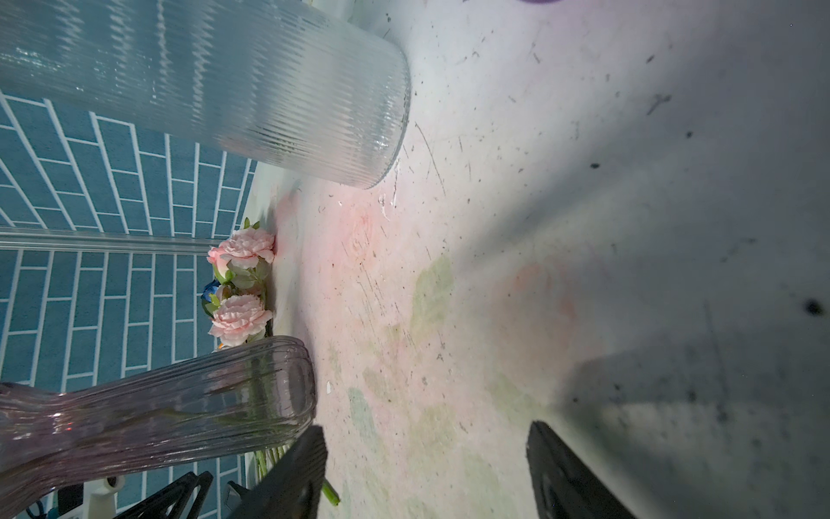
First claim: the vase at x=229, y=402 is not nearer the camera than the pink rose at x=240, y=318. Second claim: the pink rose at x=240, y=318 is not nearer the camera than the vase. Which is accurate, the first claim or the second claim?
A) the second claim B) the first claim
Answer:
A
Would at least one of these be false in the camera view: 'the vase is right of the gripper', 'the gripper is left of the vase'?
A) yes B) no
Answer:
A
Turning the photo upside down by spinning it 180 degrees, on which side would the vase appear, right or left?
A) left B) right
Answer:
B
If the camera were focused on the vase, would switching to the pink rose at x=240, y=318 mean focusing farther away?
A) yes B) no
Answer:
A
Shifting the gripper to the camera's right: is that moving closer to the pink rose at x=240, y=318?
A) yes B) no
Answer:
B
